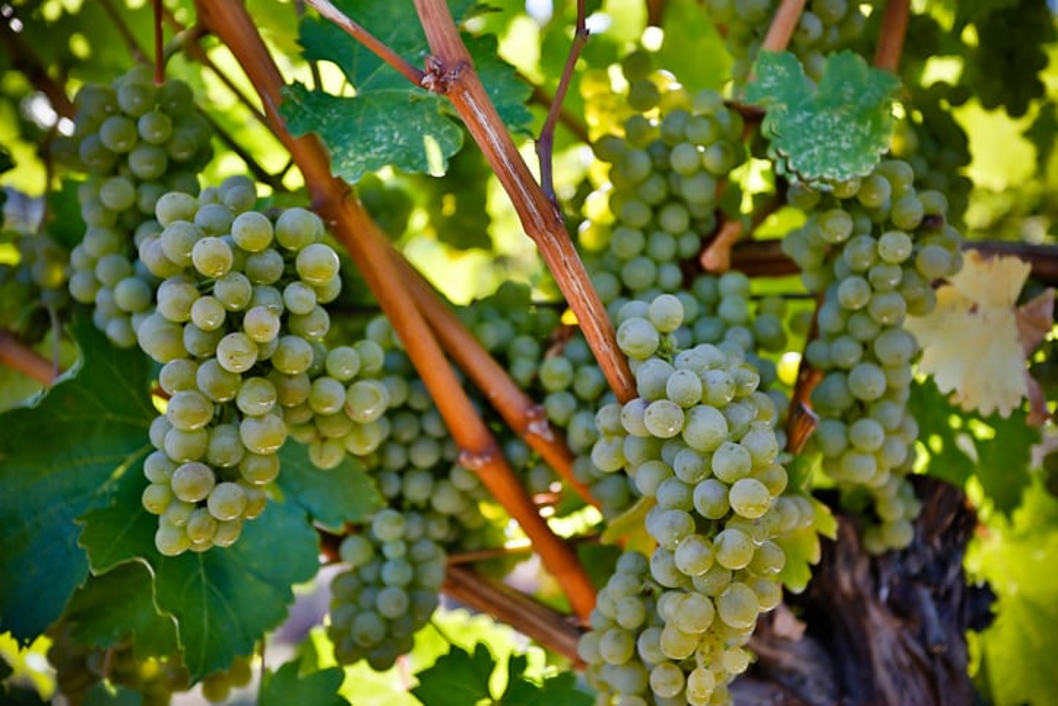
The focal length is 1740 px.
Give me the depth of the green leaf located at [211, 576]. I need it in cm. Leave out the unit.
62.3

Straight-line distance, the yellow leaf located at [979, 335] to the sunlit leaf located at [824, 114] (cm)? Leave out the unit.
11.8

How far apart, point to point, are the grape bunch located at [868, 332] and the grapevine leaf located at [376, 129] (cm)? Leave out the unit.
19.7

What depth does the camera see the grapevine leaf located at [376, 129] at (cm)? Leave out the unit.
60.4

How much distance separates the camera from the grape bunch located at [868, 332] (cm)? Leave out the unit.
64.5

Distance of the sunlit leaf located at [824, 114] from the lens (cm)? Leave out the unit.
63.7

